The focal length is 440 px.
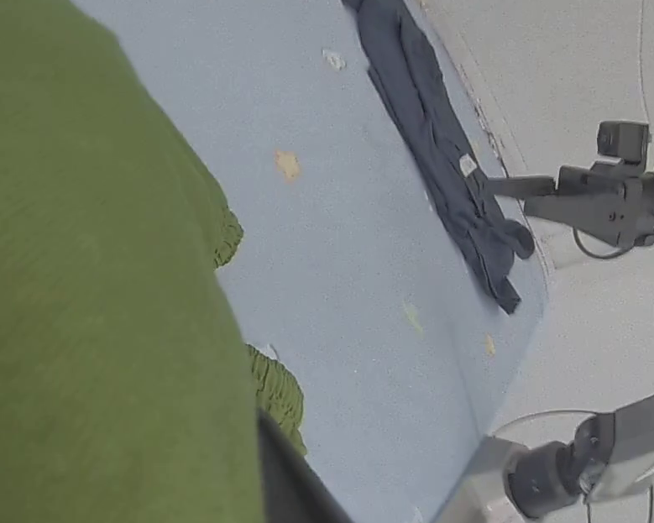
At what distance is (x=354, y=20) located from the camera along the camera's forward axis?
658mm

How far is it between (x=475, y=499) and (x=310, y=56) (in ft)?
1.952

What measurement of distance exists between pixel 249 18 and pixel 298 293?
0.323m

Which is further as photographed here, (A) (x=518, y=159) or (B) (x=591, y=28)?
(A) (x=518, y=159)

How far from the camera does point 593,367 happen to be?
791mm

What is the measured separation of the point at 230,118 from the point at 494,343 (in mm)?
547

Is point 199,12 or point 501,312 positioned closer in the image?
point 199,12

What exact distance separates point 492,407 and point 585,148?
2.009 ft

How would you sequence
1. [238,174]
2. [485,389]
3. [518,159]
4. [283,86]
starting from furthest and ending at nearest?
[518,159], [485,389], [283,86], [238,174]

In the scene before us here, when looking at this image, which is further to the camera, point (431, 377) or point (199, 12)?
point (431, 377)

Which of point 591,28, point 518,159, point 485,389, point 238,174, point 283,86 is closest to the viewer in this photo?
point 238,174

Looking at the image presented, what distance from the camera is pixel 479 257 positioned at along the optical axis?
2.286 ft

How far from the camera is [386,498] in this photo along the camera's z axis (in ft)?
1.420

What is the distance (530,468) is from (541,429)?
157 mm

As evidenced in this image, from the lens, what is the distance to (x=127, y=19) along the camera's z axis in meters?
0.321

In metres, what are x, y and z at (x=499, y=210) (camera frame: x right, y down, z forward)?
(0.342, -0.091, 0.857)

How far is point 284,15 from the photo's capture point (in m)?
0.512

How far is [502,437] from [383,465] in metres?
0.296

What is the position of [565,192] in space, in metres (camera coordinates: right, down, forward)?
(0.203, -0.051, 0.356)

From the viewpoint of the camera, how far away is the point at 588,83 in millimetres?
861

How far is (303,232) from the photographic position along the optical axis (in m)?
0.429

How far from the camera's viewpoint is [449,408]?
55.9 centimetres

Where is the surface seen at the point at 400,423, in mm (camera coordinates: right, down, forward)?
(82, 174, 475)
